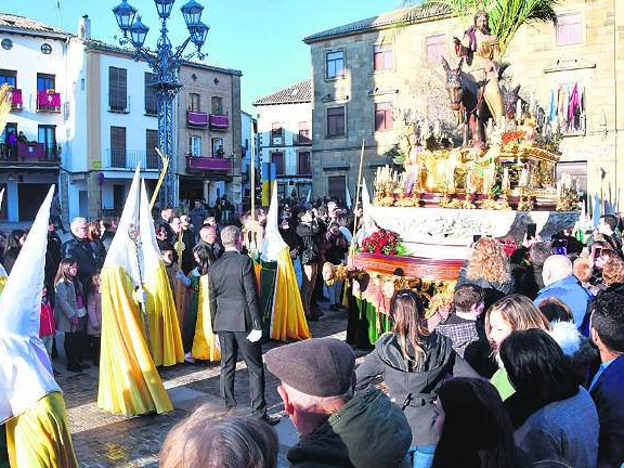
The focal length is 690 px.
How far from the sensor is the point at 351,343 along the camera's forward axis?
9.97 meters

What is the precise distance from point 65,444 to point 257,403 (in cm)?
320

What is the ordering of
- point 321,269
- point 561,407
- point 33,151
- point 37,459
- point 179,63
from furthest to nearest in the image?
point 33,151, point 179,63, point 321,269, point 37,459, point 561,407

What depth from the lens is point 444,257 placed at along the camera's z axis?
30.4 ft

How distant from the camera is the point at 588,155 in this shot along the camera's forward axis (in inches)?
1221

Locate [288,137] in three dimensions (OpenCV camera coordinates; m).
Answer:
(-1.78, -7.40, 52.86)

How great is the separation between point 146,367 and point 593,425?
4.87 meters

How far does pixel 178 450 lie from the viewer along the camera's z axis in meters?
1.97

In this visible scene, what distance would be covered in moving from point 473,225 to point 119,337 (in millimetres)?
5157

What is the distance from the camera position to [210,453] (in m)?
1.93

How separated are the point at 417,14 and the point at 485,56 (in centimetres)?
2594

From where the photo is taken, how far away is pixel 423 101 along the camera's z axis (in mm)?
35514

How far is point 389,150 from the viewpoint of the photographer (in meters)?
37.1

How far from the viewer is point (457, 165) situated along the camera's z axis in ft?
34.7

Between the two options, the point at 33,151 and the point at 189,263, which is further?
the point at 33,151

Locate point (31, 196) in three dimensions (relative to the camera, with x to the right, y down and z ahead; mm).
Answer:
(-16232, -2167, 40030)

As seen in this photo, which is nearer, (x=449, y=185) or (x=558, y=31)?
(x=449, y=185)

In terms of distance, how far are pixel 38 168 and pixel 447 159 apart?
106 feet

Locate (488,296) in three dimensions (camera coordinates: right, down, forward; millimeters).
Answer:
(1401, 496, 5527)

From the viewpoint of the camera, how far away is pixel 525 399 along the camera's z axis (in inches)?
119

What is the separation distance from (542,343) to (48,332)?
682 centimetres

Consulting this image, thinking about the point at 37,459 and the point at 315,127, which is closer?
the point at 37,459

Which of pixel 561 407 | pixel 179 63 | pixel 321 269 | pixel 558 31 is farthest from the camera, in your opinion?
pixel 558 31
